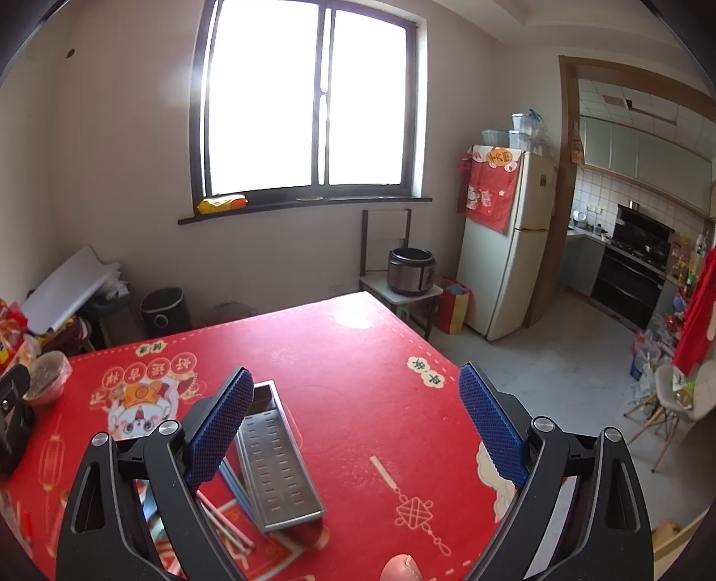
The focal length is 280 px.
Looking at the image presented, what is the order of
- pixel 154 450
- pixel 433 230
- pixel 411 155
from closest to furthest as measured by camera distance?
pixel 154 450 → pixel 411 155 → pixel 433 230

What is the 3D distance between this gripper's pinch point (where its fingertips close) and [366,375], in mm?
474

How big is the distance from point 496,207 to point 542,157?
0.478 meters

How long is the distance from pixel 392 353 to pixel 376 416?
0.197 m

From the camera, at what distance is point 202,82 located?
0.915 meters

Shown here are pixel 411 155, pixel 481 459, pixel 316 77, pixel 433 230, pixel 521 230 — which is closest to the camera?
pixel 481 459

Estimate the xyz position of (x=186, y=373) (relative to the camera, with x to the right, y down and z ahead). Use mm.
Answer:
(-388, 178, 543)

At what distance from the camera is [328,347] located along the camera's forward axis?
26.35 inches

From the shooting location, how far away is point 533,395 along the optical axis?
138.4 centimetres

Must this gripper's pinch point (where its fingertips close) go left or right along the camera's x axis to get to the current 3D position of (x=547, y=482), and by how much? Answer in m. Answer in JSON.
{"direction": "right", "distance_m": 0.049}

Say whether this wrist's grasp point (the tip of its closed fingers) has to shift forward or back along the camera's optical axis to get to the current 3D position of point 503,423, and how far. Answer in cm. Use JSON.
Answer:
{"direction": "back", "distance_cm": 5.4}

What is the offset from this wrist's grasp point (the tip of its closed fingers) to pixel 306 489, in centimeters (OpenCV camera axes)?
(-7.2, 25.6, 21.4)

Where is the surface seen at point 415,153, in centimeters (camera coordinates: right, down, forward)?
(43.0, -98.8, 168.1)

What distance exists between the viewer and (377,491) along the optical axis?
1.139 feet

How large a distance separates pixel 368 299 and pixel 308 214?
2.543 ft

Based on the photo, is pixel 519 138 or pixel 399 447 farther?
pixel 519 138

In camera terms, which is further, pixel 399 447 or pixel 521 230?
pixel 521 230

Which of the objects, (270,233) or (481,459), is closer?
(481,459)

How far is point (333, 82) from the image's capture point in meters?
1.258

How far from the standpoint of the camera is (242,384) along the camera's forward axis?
0.105 m

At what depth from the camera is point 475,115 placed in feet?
5.264

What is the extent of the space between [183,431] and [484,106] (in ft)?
7.931

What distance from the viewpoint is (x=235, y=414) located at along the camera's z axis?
9.6cm

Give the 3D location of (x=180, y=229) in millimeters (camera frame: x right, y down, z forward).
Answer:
(-849, -331, 1143)

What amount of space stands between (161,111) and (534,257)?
7.894ft

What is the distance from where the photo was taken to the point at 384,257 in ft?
5.939

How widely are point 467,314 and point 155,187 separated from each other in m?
2.174
